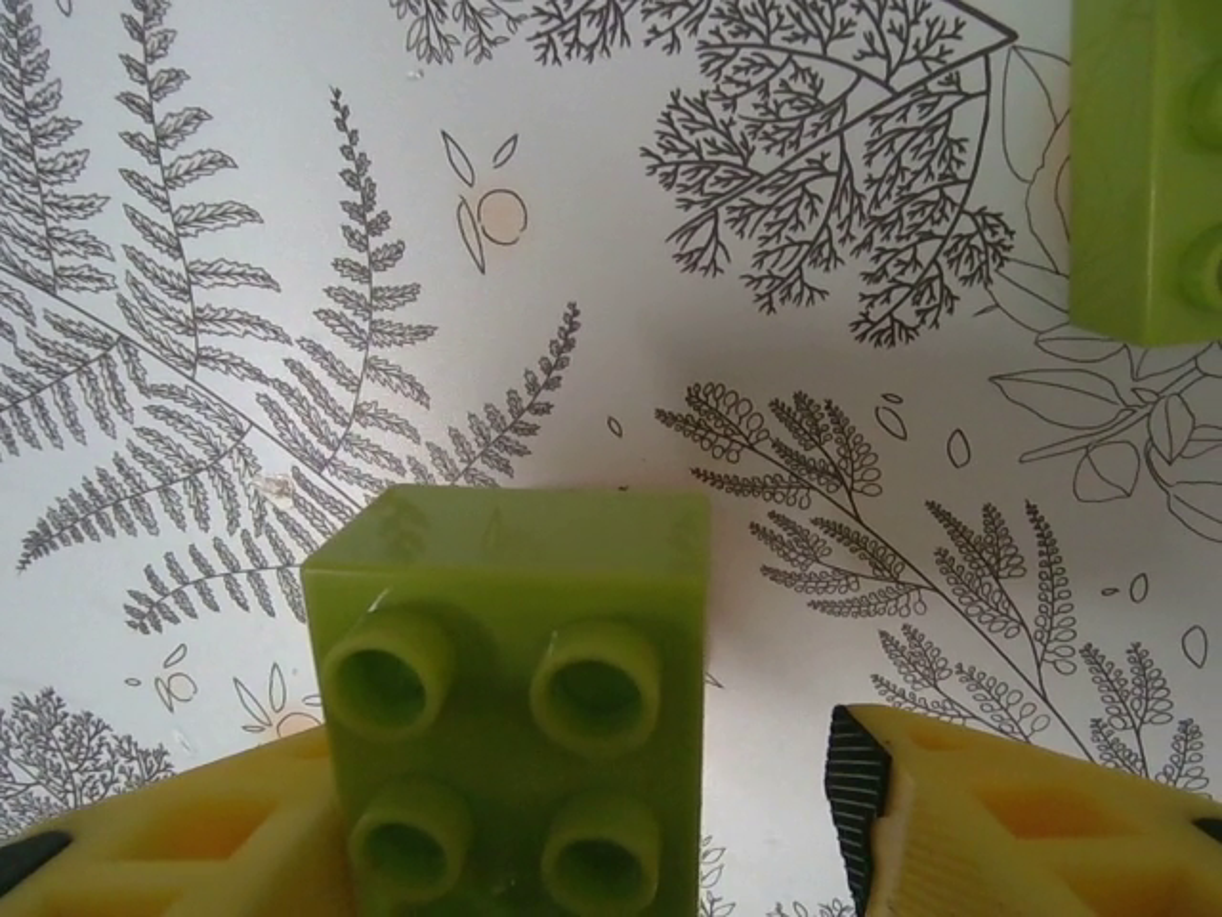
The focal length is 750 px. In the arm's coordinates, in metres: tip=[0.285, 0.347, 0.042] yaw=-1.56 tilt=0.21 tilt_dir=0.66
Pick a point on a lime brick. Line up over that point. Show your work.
Lime brick: pixel (506, 631)
Spot straight below the gripper: (626, 742)
Gap right in the image ~ -0.007 m
Gap up in the image ~ 0.029 m
Image right, in the arm's axes = (cos(yaw), sin(yaw)) = (cos(-1.56), sin(-1.56)) = (0.011, -1.000)
Image up, in the arm's axes = (-sin(yaw), cos(yaw)) = (1.000, 0.011)
Move = gap right * image right + gap up * image up = -0.007 * (0.011, -1.000) + 0.029 * (1.000, 0.011) = (0.029, 0.007) m
New position = tip + move = (0.285, 0.347) + (0.029, 0.007) = (0.314, 0.354) m
Distance to move = sqrt(0.029**2 + 0.007**2) = 0.030 m
Already lined up (within 0.02 m)? 0.030 >= 0.02, so no
